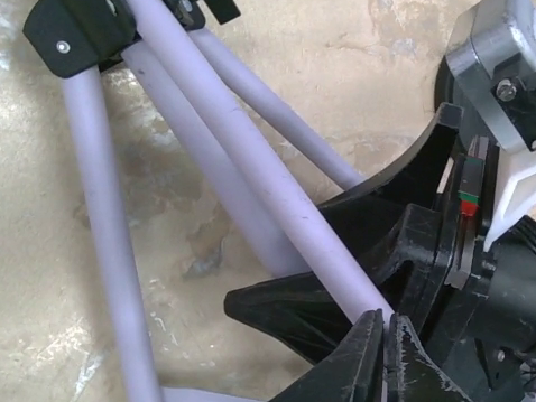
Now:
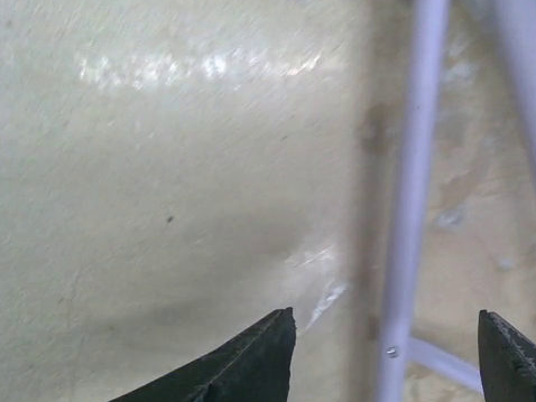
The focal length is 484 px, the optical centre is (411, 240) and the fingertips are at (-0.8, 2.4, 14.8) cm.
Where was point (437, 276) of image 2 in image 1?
[208, 316]
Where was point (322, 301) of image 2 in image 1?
[84, 373]
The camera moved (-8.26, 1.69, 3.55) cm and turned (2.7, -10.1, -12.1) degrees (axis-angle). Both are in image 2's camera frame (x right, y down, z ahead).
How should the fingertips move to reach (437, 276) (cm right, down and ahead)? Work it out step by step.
In image 1: (208, 316)
Lens distortion: small
Without the rotation = (208, 316) rotated by (-2.7, 10.1, 12.1) degrees = (288, 301)
Disparity in x = 288 - 437 = -149 px
Pixels from centre = 288 - 411 = -123 px
Depth = (focal length * move right - pixels from centre * move ahead) / disparity = (484 * (-8.26) - (-123) * 3.55) / (-149) = (-3997.84 - (-436.65)) / (-149) = -3561.19 / (-149) = 23.9 cm
Right of the camera = (x - centre x) * depth / focal length = (437 - 411) * 23.9 / 484 = 1.3 cm
Down from the camera = (y - centre y) * depth / focal length = (276 - 240) * 23.9 / 484 = 1.8 cm
Offset = (right, down, depth) - fingertips = (1.3, 1.8, 23.9) - (-0.8, 2.4, 14.8) = (2.1, -0.6, 9.1) cm
If I closed now, would that point be between the fingertips? no
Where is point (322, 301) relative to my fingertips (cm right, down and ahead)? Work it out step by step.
In image 1: (84, 373)
Lens distortion: small
Without the rotation = (84, 373) rotated by (-2.7, 10.1, 12.1) degrees = (173, 326)
Disparity in x = 173 - 322 = -149 px
Pixels from centre = 173 - 411 = -238 px
Depth = (focal length * move right - pixels from centre * move ahead) / disparity = (484 * (-8.26) - (-238) * 3.55) / (-149) = (-3997.84 - (-844.9)) / (-149) = -3152.94 / (-149) = 21.2 cm
Right of the camera = (x - centre x) * depth / focal length = (322 - 411) * 21.2 / 484 = -3.9 cm
Down from the camera = (y - centre y) * depth / focal length = (301 - 240) * 21.2 / 484 = 2.7 cm
Offset = (right, down, depth) - fingertips = (-3.9, 2.7, 21.2) - (-0.8, 2.4, 14.8) = (-3.1, 0.3, 6.4) cm
If I closed now, would that point be between the fingertips? no
